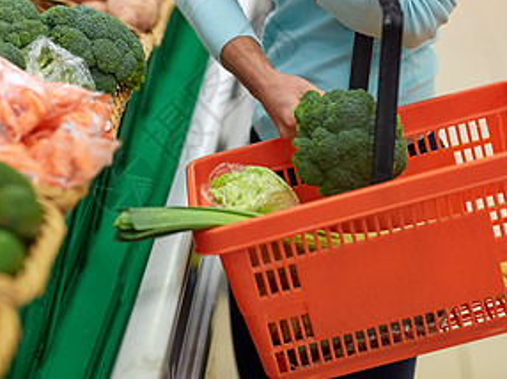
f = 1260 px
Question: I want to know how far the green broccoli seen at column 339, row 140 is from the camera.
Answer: That's 4.4 feet.

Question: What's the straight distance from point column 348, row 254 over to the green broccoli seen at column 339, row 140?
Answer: I get 0.4 feet.

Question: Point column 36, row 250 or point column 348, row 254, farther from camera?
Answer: Point column 348, row 254 is further away.

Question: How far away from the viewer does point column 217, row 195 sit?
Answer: It's 4.7 feet away.

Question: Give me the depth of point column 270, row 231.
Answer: 4.2 feet or so.

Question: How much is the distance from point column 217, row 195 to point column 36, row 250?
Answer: Roughly 1.2 feet.

